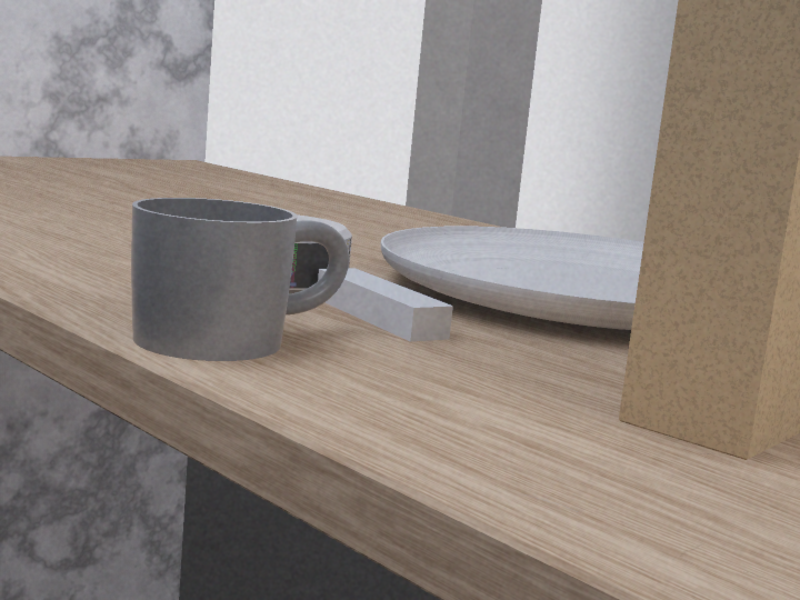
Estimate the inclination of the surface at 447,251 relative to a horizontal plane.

22°.

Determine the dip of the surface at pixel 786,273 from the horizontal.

90°.

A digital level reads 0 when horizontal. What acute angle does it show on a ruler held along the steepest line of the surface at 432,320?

90°.

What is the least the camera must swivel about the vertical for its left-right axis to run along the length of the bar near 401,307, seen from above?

57°.

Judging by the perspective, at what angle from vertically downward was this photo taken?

78°.

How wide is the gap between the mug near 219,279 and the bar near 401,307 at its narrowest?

2.6 cm.

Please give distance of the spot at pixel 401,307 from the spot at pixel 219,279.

11.1 cm.

